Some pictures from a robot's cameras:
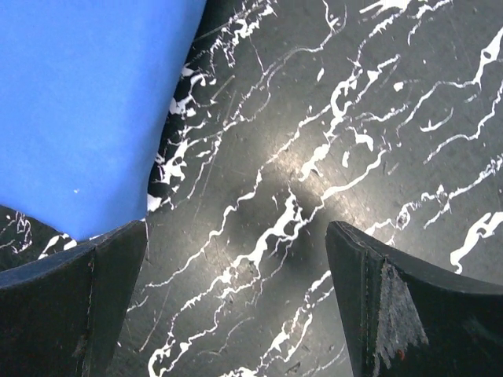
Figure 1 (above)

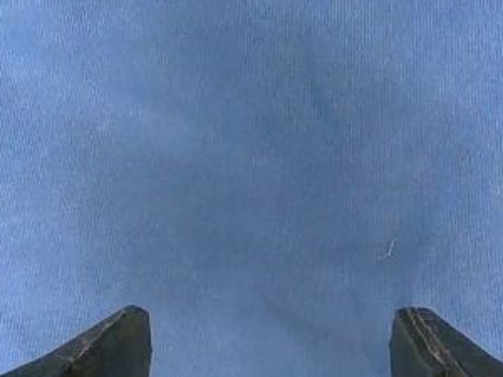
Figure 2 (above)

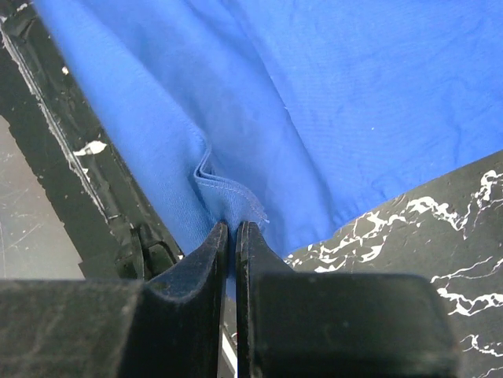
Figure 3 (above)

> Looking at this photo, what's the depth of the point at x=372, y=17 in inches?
The range from the camera to the point at x=372, y=17 is 11.8 inches.
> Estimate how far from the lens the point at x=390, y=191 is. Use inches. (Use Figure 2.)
The point at x=390, y=191 appears at a camera distance of 7.0 inches.
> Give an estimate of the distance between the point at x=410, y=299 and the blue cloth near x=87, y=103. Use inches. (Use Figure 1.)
distance from the point at x=410, y=299 to the blue cloth near x=87, y=103 is roughly 7.8 inches
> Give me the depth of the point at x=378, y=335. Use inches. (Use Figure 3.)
From the lens, the point at x=378, y=335 is about 1.2 inches away.
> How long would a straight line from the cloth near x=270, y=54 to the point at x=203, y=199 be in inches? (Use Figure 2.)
The distance from the cloth near x=270, y=54 to the point at x=203, y=199 is 1.7 inches.
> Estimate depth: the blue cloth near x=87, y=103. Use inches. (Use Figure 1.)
The blue cloth near x=87, y=103 appears at a camera distance of 7.5 inches.
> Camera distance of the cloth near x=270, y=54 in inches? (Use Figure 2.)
The cloth near x=270, y=54 sits 6.7 inches from the camera.
